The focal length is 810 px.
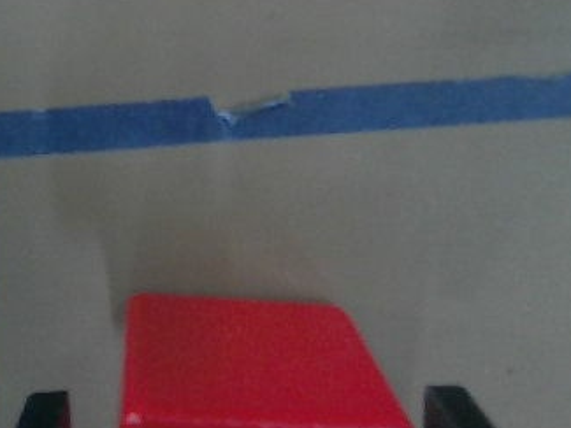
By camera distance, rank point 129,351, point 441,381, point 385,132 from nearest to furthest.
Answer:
point 129,351 → point 385,132 → point 441,381

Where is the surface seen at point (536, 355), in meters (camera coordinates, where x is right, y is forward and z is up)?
(0.057, 0.200, -0.032)

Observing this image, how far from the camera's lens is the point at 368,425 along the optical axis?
0.144 m

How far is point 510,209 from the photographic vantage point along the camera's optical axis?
0.613 feet

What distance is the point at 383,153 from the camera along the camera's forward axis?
0.583 feet

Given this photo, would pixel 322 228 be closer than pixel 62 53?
No

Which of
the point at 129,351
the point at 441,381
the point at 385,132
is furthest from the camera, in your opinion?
the point at 441,381

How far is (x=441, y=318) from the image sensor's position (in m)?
0.193

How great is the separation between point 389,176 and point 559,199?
39 millimetres

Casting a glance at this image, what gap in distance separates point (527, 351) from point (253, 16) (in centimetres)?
10.0

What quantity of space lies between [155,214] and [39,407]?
4.7 centimetres

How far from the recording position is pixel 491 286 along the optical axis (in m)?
0.192

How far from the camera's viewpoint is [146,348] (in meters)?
0.156

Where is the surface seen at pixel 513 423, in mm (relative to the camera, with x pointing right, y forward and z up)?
(53, 205, -49)

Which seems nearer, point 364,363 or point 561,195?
point 364,363

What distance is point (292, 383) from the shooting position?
15.3cm

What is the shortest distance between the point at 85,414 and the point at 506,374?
0.097 meters

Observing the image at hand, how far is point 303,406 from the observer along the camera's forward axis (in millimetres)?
146

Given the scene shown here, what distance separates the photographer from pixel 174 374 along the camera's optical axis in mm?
149

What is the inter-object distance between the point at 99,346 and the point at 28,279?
0.022 meters

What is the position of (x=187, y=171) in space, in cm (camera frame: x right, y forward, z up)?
(-2.1, 17.2, 0.9)

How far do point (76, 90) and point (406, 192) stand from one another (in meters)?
0.074

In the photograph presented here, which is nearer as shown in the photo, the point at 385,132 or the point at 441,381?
the point at 385,132
